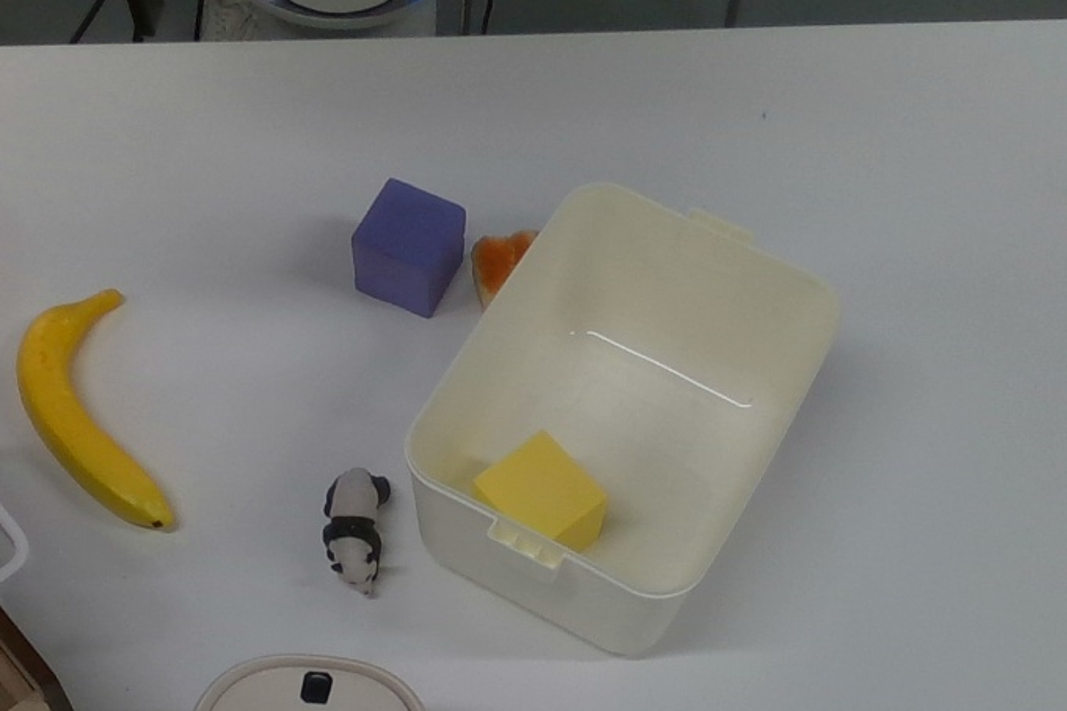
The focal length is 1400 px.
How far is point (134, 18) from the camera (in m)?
0.597
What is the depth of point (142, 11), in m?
0.595
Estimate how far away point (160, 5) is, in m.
0.596
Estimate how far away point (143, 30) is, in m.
0.602
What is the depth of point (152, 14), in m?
0.598
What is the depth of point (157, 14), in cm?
59.8
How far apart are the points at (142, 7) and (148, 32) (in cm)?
1.3
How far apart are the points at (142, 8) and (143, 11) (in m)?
0.003
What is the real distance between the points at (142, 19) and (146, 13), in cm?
0.5
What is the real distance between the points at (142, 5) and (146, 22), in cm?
0.9
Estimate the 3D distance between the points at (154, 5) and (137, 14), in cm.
0.8
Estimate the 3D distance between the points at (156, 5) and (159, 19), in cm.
0.7
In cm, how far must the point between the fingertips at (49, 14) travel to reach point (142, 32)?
4.8
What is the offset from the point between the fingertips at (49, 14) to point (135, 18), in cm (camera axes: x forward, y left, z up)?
-2.0, -4.3, -0.9
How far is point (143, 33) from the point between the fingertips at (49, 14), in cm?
4.9
